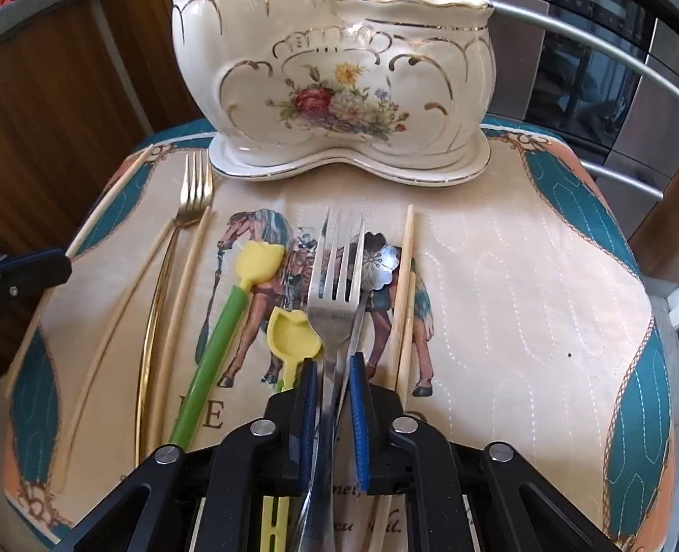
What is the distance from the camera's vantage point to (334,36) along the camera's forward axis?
4.38 inches

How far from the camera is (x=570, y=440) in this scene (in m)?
0.10

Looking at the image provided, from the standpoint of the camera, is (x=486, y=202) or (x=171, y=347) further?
(x=486, y=202)

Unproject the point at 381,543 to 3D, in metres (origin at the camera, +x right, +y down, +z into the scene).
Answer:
(0.017, 0.102, 0.087)

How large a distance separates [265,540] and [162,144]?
0.31 metres

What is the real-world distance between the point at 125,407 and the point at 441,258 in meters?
0.18

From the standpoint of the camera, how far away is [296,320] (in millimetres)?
140

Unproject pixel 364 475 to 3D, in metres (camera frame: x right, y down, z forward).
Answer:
(0.006, 0.049, 0.065)

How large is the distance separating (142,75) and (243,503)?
0.63m

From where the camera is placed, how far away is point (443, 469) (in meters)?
0.06

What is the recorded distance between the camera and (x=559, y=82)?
0.95m

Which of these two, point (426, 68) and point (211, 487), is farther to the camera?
point (426, 68)

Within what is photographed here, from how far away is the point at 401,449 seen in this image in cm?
7.1

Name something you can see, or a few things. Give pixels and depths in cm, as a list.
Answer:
- cloth (512, 310): 13.5 cm

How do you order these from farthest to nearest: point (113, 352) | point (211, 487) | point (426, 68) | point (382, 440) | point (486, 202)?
point (486, 202)
point (113, 352)
point (426, 68)
point (382, 440)
point (211, 487)

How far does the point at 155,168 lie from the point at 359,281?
20.2 centimetres

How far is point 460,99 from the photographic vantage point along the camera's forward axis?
0.397 ft

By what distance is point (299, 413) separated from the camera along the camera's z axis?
0.08 metres
